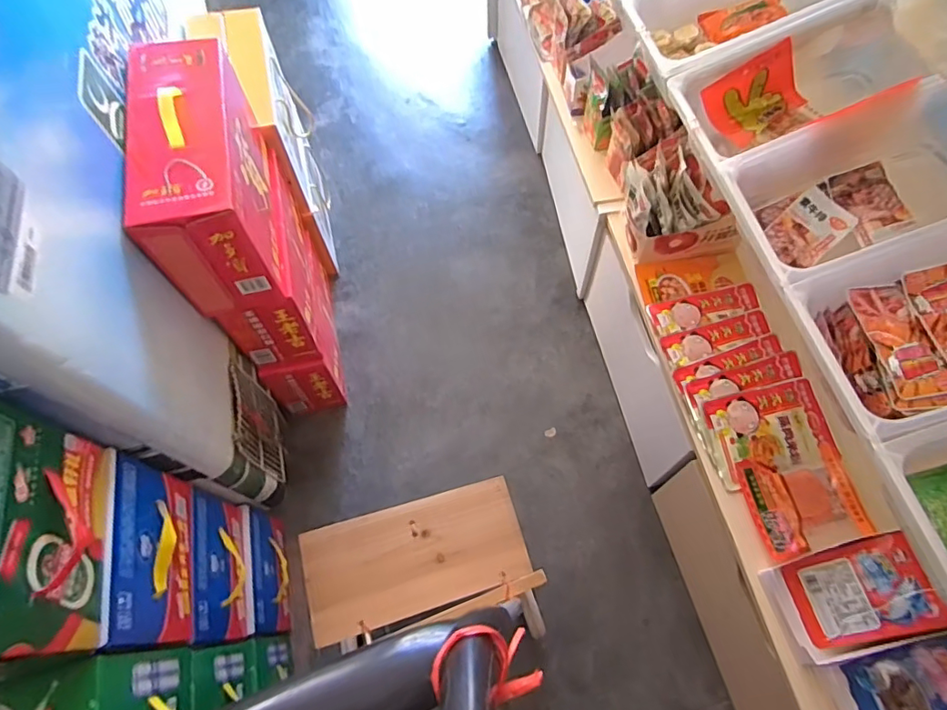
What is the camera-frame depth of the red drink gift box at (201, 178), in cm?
77.7
